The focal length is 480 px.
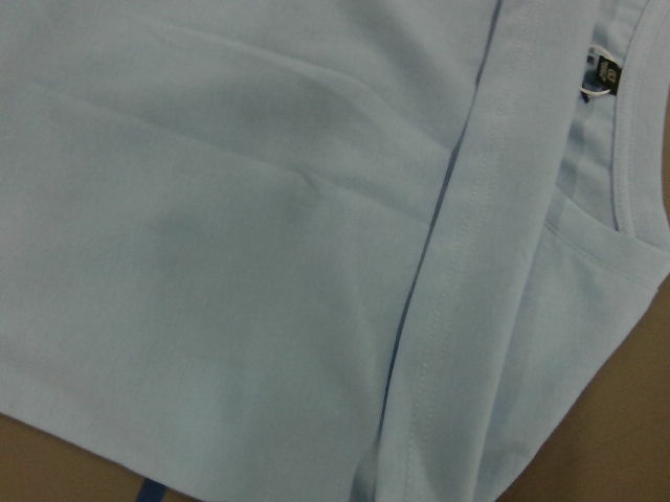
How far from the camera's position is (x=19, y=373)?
202 mm

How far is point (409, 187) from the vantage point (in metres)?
0.224

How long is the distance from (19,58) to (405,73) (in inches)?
7.48

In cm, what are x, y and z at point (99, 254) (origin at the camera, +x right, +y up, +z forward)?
(-10.5, -0.2, 21.4)

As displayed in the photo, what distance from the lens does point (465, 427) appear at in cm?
20.0

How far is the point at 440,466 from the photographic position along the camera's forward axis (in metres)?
0.197

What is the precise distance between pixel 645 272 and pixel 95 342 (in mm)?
242

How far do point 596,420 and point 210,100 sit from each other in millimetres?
223

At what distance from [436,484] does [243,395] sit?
0.283 feet

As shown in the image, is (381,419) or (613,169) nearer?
(381,419)

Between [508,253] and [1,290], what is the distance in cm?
22.4

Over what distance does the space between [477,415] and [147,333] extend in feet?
0.471

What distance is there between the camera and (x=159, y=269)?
213mm

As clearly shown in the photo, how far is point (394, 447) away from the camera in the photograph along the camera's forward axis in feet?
0.650

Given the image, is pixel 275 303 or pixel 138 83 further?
pixel 138 83

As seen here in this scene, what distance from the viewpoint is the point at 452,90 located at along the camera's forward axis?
0.769ft

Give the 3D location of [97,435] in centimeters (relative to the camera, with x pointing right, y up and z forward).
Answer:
(-9.7, -7.6, 19.7)

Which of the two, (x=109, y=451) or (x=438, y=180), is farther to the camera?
(x=438, y=180)

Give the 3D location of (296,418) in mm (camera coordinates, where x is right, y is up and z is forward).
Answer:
(-16, -70, 200)

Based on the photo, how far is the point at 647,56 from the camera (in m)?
0.241

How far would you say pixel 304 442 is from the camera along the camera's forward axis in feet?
0.650
